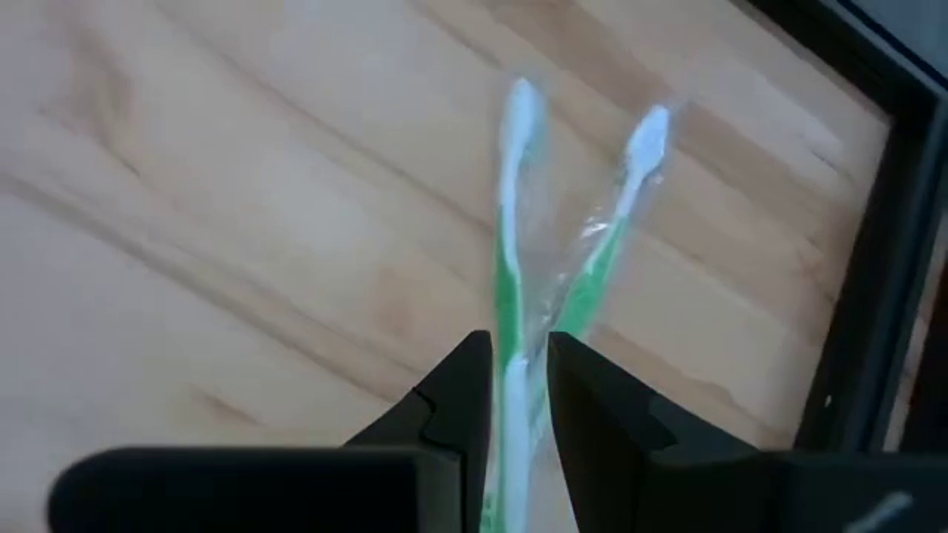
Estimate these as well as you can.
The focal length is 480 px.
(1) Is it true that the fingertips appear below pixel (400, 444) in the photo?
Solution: No.
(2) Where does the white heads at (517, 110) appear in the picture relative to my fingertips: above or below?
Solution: The white heads at (517, 110) appears above the fingertips in the picture.
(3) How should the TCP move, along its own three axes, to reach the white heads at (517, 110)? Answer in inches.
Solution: The TCP reaches the white heads at (517, 110) after a tool-frame translation of 0.3 in to the right, 1.9 in up and 4.3 in forward.
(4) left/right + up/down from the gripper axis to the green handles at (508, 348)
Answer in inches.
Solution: Move 0.1 in to the right and 1.3 in down.
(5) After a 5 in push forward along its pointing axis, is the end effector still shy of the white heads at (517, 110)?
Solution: no
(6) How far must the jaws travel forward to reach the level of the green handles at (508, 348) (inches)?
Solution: 2.3 in from the fingertips.
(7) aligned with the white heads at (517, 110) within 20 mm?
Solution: no
